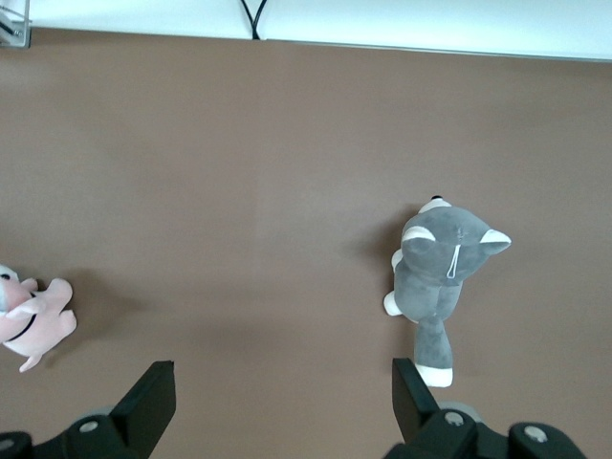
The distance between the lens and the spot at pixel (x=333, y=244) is 63.4 centimeters.
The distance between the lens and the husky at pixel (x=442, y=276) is 50.4 centimeters.
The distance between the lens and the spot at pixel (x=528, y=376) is 63.3 centimeters.
